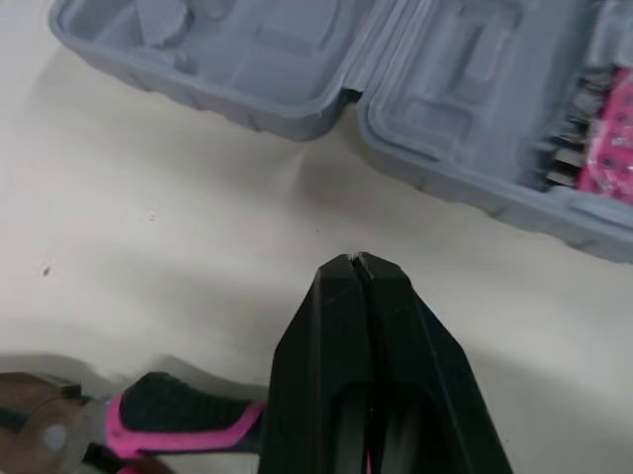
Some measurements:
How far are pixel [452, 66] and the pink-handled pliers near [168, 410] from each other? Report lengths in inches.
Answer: Close to 5.8 inches.
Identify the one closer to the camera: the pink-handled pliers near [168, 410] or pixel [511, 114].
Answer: The nearer one is the pink-handled pliers near [168, 410].
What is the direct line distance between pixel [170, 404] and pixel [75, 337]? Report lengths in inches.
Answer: It comes to 2.2 inches.
